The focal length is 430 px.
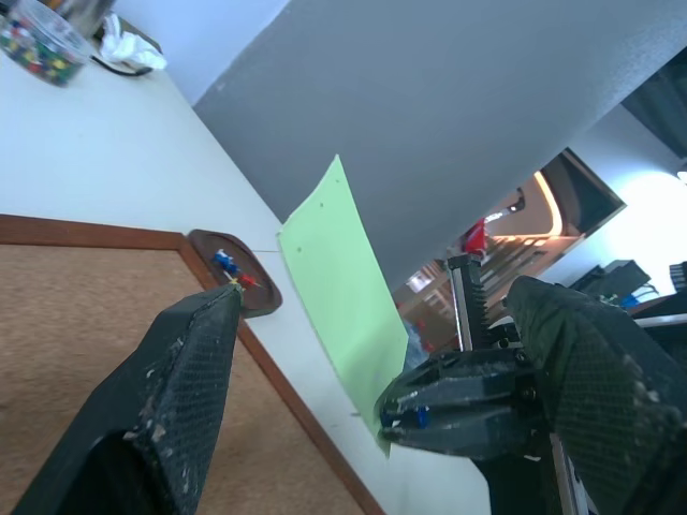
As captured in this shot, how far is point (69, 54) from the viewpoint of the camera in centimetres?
36.6

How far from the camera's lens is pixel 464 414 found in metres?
0.115

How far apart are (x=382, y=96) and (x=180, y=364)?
31.56 inches

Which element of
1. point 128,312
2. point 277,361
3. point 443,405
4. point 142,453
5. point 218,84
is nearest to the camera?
point 142,453

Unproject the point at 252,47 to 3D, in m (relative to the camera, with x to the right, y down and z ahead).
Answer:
(-0.163, -0.386, 0.752)

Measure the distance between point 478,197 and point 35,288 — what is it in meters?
0.871

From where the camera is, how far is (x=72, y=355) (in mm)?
184

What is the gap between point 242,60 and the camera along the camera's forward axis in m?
0.758

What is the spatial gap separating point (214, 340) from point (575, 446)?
0.233 feet

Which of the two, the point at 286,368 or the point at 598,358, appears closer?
the point at 598,358

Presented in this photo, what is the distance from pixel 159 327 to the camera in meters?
0.073

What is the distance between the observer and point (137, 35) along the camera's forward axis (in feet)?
1.745

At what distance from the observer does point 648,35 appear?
831mm

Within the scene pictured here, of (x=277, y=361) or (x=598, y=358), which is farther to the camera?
(x=277, y=361)

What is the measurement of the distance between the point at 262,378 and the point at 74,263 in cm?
13.5

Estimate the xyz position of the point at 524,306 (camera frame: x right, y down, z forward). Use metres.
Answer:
(0.042, 0.010, 0.099)

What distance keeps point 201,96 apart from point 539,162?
2.334ft

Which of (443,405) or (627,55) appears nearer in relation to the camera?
(443,405)

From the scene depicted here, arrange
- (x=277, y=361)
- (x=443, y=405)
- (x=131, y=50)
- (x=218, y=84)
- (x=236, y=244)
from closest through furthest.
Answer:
(x=443, y=405)
(x=277, y=361)
(x=236, y=244)
(x=131, y=50)
(x=218, y=84)

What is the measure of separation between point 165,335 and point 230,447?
17.4cm

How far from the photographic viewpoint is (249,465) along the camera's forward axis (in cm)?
22.1

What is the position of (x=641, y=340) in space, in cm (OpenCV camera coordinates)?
(4.7, 1.2, 6.7)

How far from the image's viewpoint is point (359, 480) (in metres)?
0.292
